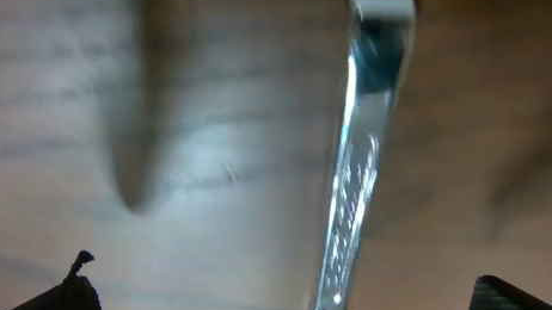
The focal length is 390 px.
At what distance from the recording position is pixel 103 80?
0.274 feet

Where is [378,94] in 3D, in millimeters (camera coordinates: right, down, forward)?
(19, -11, 73)

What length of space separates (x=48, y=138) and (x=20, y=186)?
0.020 m

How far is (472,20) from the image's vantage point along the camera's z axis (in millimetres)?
75

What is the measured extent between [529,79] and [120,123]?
91 mm

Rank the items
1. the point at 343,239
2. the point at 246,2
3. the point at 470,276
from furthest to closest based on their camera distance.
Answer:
1. the point at 470,276
2. the point at 343,239
3. the point at 246,2

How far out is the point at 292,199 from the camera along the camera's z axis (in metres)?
0.104

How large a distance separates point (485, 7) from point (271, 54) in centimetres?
4.2

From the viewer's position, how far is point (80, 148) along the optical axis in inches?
3.72

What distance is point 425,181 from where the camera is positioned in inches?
3.90

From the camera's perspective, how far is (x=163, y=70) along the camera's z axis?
0.082 m

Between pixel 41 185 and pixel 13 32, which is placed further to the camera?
pixel 41 185

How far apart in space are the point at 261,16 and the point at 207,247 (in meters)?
0.071

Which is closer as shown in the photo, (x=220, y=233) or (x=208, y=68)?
(x=208, y=68)

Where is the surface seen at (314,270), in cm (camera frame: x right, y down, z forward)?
(1.2, 3.7, 12.2)

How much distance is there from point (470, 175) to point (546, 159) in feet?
0.060

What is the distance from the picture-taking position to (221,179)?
0.328 feet

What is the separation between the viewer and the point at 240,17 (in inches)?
2.96

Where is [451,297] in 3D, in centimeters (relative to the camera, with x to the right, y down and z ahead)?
(6.0, 4.9, 13.0)

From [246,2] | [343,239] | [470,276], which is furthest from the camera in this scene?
[470,276]

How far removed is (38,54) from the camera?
80mm

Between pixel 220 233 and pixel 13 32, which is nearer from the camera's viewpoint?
pixel 13 32
